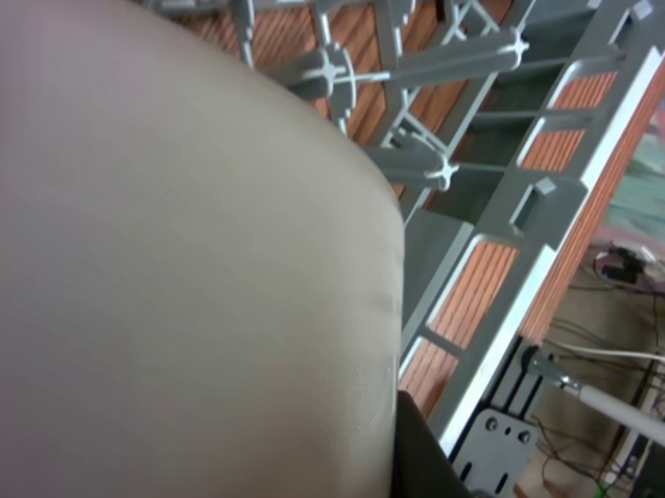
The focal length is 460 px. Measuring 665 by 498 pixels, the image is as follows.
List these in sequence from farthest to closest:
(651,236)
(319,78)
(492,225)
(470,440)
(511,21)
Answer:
(651,236) > (470,440) > (511,21) > (492,225) > (319,78)

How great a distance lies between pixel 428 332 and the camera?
19.6cm

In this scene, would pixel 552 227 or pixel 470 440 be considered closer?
pixel 552 227

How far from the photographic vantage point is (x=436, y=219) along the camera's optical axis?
0.219 m

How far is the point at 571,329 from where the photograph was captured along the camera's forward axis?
1.320m

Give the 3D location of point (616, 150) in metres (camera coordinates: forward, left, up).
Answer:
(0.328, -0.215, 0.075)

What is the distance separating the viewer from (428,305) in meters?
0.200

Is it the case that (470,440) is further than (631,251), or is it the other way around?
(631,251)

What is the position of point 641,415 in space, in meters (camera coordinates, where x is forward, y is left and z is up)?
(1.044, -0.752, -0.407)

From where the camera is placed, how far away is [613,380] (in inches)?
55.88

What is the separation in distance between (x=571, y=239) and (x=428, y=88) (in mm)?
168

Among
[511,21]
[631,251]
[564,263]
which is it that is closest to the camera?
[511,21]

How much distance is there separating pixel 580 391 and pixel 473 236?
1.195 m

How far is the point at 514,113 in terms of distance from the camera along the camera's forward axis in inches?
8.64

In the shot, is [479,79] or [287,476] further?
[479,79]

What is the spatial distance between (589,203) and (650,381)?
161.2 centimetres

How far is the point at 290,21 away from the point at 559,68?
13.0 centimetres

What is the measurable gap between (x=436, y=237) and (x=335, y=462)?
162 mm

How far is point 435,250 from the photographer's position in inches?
8.31

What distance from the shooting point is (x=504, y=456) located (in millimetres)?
295

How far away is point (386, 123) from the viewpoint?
0.755 feet

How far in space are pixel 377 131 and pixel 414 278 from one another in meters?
0.077

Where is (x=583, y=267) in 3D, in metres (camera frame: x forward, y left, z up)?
(1.272, -0.733, -0.054)
